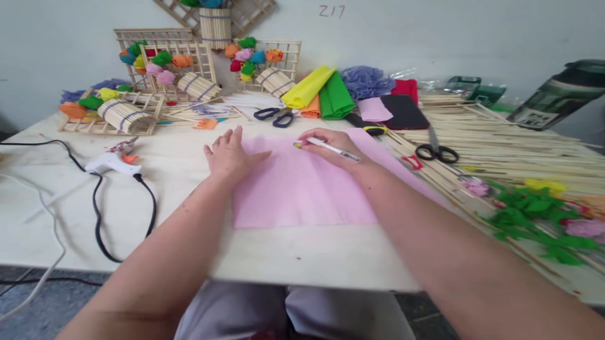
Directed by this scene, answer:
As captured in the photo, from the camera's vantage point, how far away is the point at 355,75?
611 millimetres

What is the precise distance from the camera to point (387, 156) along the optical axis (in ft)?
1.483

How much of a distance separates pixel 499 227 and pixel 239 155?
14.14 inches

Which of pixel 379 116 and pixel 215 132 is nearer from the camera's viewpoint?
pixel 215 132

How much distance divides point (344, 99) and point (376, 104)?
0.078 metres

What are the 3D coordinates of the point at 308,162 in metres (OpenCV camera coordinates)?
(0.007, -0.019, 0.417)

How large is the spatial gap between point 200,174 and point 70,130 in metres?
0.328

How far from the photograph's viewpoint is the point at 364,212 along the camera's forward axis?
1.146 ft

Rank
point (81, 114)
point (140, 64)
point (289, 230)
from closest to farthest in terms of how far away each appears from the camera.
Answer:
point (289, 230)
point (81, 114)
point (140, 64)

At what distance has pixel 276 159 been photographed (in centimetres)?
40.9

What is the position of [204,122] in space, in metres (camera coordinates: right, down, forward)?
(-0.233, -0.153, 0.484)

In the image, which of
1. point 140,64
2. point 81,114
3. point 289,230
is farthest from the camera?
point 140,64

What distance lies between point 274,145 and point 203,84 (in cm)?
31.6

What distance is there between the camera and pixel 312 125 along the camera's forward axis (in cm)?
53.8

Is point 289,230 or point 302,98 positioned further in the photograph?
point 302,98

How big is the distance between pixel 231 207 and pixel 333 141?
207 mm

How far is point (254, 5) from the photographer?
1.606 ft

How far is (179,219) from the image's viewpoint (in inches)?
9.07

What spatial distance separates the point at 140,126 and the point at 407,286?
22.56 inches

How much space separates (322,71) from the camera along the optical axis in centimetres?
63.6

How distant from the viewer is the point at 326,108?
22.16 inches

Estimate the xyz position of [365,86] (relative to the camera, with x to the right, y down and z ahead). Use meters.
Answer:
(0.162, -0.298, 0.620)
